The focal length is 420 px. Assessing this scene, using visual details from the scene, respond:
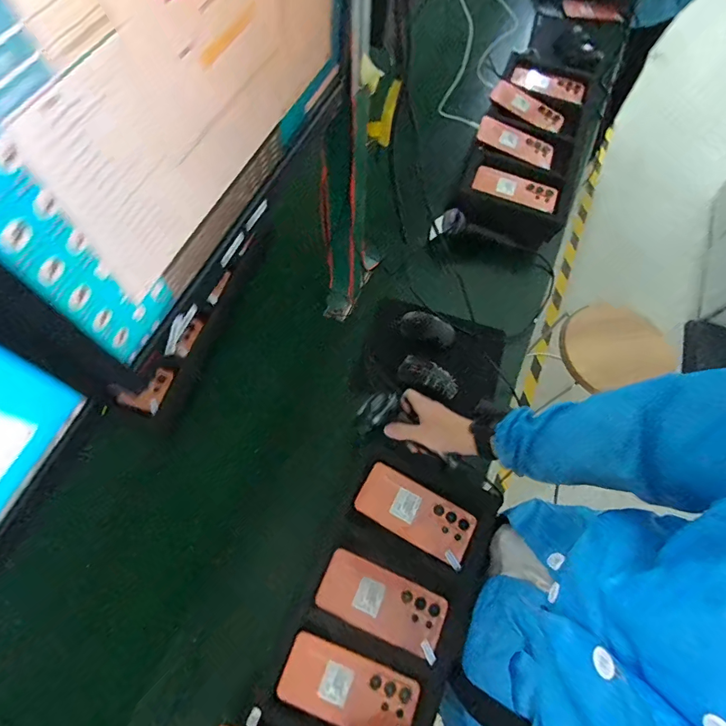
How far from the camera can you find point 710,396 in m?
0.347

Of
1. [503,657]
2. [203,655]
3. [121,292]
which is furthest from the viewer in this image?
[203,655]

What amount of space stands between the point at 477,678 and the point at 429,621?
3.58 inches

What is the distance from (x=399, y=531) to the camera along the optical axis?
615mm

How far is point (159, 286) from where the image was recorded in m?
0.291

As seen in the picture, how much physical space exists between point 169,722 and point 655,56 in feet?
9.574

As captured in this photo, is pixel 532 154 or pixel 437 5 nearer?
pixel 437 5

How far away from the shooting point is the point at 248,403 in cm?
85.4

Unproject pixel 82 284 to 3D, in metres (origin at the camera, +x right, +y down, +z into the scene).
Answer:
(-0.150, -0.042, 0.224)

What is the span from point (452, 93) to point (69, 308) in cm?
91.5

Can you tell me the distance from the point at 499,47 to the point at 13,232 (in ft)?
4.185

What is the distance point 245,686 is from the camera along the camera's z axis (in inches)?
20.82

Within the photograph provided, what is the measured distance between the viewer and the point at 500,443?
1.750 feet

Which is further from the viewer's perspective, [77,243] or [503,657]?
[503,657]

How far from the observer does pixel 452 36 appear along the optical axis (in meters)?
0.795

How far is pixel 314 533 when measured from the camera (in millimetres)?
618

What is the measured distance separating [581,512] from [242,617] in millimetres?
473

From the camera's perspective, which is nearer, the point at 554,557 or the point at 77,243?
the point at 77,243

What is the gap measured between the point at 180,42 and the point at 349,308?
62.8cm

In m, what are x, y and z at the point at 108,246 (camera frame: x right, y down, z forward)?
(-0.138, -0.063, 0.227)

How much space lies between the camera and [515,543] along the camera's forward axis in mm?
573

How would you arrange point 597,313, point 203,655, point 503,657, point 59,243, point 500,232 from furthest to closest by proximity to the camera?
point 597,313, point 500,232, point 203,655, point 503,657, point 59,243

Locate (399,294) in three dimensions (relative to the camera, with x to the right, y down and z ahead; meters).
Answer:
(0.074, -0.141, 0.854)
